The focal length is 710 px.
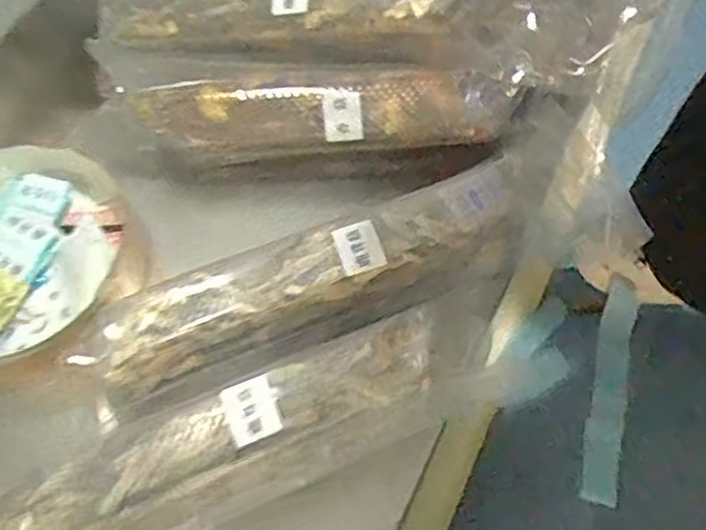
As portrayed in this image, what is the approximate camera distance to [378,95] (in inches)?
22.11

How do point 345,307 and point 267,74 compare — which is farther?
point 267,74

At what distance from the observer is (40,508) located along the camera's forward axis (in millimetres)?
439

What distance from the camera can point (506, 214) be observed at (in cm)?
53.0

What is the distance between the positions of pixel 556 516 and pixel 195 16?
2.299 ft

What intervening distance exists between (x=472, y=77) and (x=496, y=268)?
150 mm

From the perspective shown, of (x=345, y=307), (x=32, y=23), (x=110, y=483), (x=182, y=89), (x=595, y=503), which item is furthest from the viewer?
(x=595, y=503)

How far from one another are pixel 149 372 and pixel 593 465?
61.8 centimetres

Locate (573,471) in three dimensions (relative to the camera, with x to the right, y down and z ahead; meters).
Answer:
(0.277, 0.259, 0.894)

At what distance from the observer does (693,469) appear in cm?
86.8

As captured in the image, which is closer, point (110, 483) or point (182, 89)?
point (110, 483)

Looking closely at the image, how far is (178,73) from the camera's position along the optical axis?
59.7 cm

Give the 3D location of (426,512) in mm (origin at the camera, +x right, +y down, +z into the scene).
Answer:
(91, 308, 889)

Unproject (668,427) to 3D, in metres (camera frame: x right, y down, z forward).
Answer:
(0.395, 0.204, 0.891)

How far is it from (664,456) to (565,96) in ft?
1.696

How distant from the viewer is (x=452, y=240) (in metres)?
0.522

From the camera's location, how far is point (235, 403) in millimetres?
447

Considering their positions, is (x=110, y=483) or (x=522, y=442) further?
(x=522, y=442)

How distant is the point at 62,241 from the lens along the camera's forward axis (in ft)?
1.882

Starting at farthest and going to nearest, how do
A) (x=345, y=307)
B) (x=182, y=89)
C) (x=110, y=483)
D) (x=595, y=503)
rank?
(x=595, y=503) > (x=182, y=89) > (x=345, y=307) > (x=110, y=483)

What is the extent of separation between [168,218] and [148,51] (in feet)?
0.476

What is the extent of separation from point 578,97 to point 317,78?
221mm

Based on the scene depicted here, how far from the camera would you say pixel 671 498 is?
0.861 m
